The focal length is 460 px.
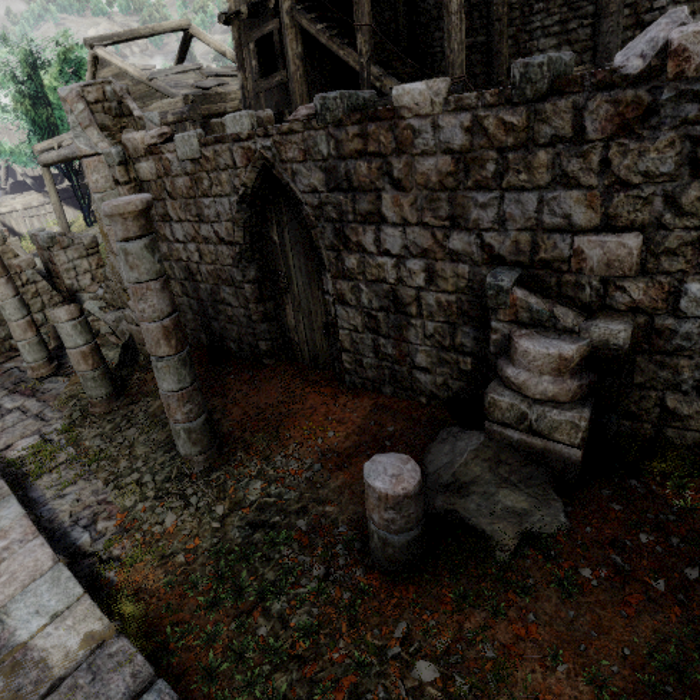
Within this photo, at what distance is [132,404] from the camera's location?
8.77 meters

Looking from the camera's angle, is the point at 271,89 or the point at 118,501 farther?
the point at 271,89

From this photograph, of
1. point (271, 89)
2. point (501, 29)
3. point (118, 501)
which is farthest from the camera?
point (271, 89)

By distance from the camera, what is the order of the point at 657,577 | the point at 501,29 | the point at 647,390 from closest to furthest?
1. the point at 657,577
2. the point at 647,390
3. the point at 501,29

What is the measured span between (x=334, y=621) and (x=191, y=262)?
23.9 ft

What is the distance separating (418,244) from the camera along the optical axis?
235 inches

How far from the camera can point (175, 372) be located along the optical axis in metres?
5.97

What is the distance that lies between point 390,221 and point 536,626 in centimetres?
466

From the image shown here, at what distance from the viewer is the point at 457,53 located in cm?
1043

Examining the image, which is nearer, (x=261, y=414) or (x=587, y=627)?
(x=587, y=627)

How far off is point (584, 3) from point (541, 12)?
2.95 ft

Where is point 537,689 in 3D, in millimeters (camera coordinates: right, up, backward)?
(1409, -2578, -3558)

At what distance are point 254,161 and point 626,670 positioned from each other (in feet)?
23.9

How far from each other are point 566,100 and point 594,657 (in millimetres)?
4776

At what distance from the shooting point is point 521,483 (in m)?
5.12

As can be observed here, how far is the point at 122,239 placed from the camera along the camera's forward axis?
5.26 meters

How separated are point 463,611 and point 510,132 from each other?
4674 mm

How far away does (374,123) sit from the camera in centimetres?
569

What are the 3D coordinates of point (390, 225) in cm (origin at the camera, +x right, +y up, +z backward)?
(50, 163, -611)

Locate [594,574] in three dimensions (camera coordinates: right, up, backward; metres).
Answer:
(2.16, -2.00, -4.22)

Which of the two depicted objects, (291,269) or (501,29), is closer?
(291,269)

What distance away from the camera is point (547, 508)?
15.9 ft

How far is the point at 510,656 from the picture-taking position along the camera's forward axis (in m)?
3.76
